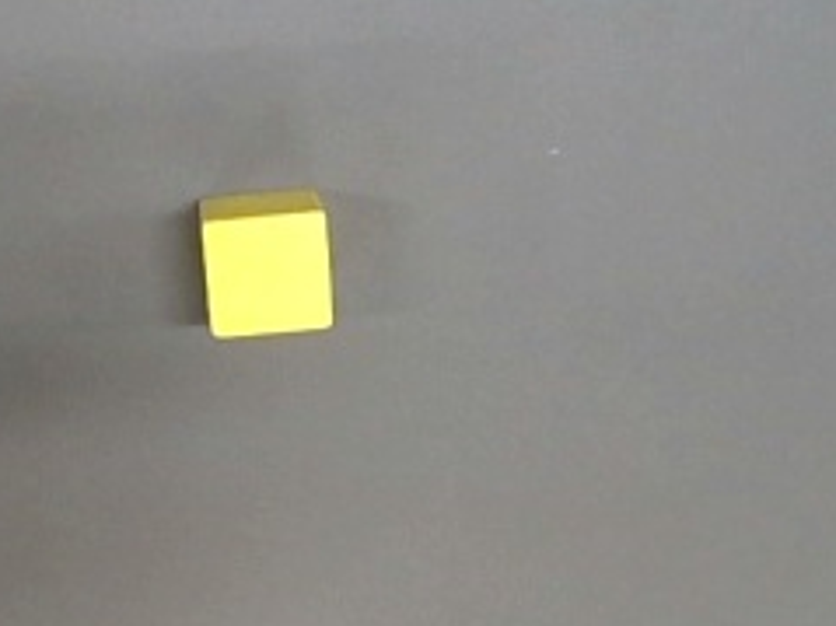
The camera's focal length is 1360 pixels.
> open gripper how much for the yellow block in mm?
about 50 mm
